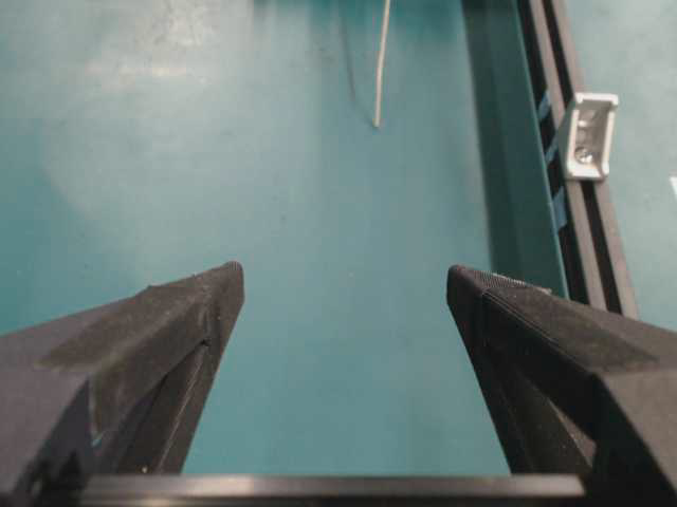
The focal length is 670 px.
### Quick one: depth of point (317, 220)?
33.2cm.

### Is point (213, 339) less than 12cm from the camera? Reply YES or NO.
NO

### What is the direct line distance between point (515, 171) and point (61, 395)?
The distance is about 30.3cm.

### How far is point (388, 436) beyond point (200, 395) as seen from the camera?
Around 13.7cm deeper.

### distance camera point (61, 395)
Approximately 8.9cm.

### I'm wondering how far point (634, 218) is from point (213, 339).
About 26.8cm apart.

### Find the real distance, not the image one, between point (388, 436) and point (317, 220).
It comes to 11.1cm.

